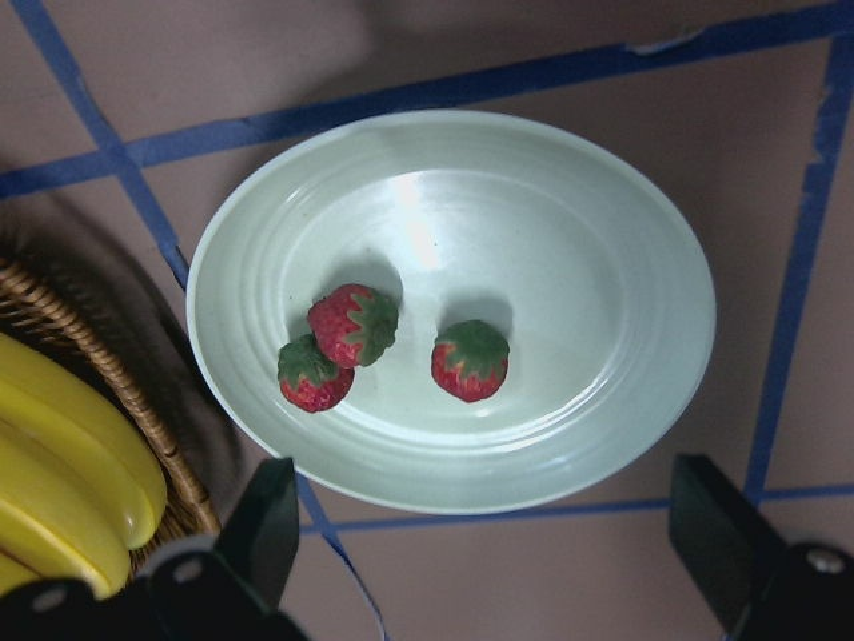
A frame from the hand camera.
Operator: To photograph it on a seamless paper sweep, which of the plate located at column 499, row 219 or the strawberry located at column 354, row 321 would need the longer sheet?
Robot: the plate
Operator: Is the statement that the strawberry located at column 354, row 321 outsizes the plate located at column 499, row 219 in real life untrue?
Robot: yes
